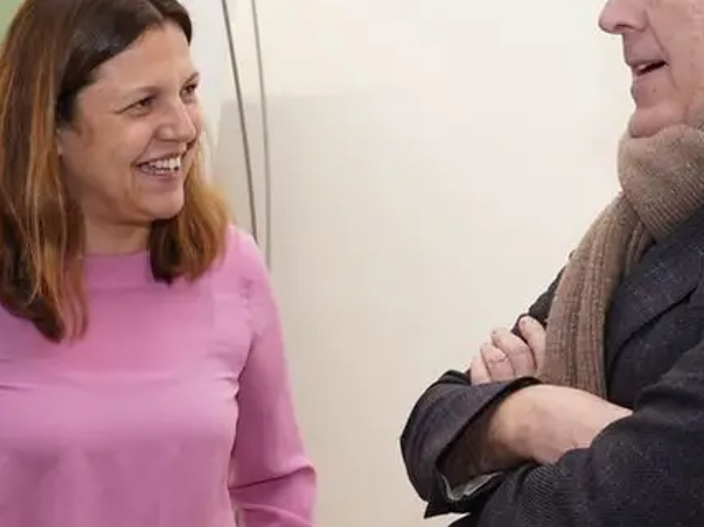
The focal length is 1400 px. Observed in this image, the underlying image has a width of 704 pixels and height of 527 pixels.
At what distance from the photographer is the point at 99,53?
1863mm

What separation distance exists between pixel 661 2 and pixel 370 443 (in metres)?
2.33

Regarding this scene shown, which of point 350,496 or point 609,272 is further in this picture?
point 350,496

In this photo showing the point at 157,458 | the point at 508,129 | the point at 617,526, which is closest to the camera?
the point at 617,526

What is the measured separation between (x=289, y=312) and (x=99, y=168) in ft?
6.75

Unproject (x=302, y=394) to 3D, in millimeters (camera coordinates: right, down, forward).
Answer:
(-136, 359, 3844)

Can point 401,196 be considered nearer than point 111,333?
No

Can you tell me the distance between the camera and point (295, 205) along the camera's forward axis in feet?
12.7

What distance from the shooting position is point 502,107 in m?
3.19

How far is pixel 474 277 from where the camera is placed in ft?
10.6

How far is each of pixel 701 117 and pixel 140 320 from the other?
2.77 feet

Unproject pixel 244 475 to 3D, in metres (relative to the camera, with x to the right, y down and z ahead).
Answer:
(-0.16, 0.32, 2.11)

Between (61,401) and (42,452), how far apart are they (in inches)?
2.8

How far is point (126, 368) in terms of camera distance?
1.82 m

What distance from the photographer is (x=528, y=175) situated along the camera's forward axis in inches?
123

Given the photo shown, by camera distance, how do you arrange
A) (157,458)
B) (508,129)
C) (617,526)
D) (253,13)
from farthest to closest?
(253,13)
(508,129)
(157,458)
(617,526)

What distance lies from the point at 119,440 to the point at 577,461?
731 mm

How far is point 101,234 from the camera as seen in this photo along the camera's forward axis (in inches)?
75.5

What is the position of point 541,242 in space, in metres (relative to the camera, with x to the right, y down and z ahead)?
(0.40, -0.04, 3.07)

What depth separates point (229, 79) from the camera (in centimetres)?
412

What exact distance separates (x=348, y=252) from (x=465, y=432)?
2284mm

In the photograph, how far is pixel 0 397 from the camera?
1772mm

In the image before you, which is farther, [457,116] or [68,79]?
[457,116]
